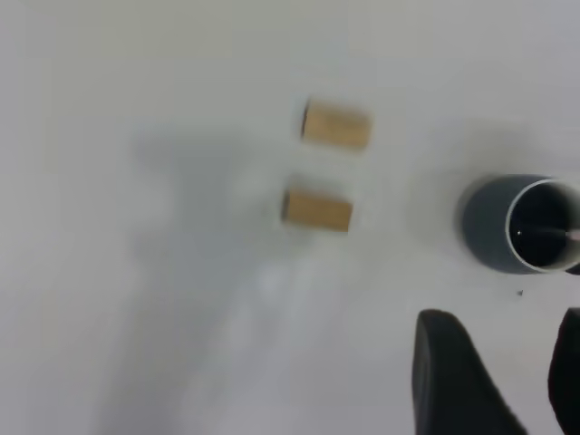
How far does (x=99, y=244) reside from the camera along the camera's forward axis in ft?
1.681

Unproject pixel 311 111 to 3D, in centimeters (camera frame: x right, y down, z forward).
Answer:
(1.4, -10.5, 51.6)

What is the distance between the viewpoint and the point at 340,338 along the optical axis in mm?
543

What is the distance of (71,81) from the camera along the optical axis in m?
0.502

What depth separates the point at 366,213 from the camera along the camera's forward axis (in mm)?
541

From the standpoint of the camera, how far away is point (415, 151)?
0.545 meters

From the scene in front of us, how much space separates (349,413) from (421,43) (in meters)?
0.367

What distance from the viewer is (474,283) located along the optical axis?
55.7 centimetres

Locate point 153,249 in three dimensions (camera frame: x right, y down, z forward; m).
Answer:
(-0.133, 0.024, 0.518)

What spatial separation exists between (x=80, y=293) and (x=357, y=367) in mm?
271

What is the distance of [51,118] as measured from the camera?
1.645 ft

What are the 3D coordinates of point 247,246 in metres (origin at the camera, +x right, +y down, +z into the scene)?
(-0.046, 0.021, 0.529)

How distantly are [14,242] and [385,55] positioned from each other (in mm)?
385

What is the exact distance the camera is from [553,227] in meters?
0.544

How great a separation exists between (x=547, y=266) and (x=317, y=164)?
0.761 ft

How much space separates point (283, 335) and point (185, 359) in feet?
0.310

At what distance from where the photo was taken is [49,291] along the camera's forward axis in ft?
1.669

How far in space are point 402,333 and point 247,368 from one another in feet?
0.509
